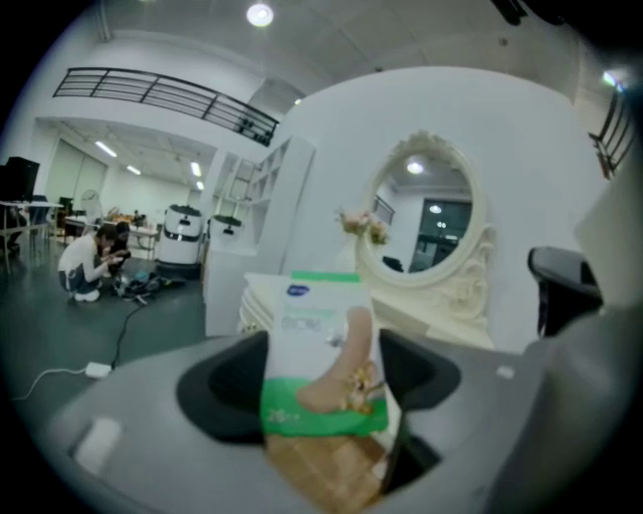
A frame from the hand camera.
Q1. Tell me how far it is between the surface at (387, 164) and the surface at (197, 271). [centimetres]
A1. 252.8 centimetres

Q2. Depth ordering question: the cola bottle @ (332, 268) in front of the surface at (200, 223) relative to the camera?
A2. no cola bottle in view

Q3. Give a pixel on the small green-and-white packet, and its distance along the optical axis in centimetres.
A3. (325, 351), 7.6 centimetres

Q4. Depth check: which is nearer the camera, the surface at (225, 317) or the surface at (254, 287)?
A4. the surface at (254, 287)

